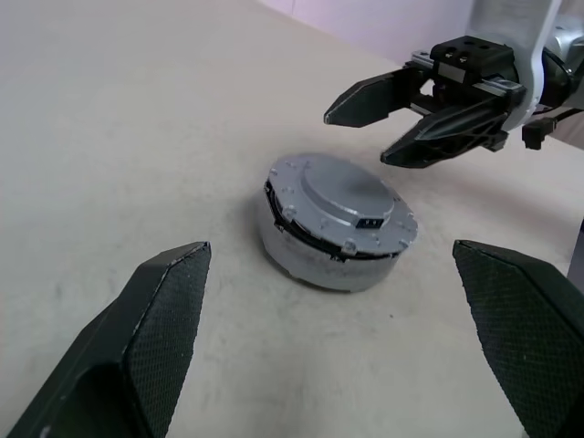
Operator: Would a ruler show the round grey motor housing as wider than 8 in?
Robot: No
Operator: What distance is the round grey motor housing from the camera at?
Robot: 7.5 in
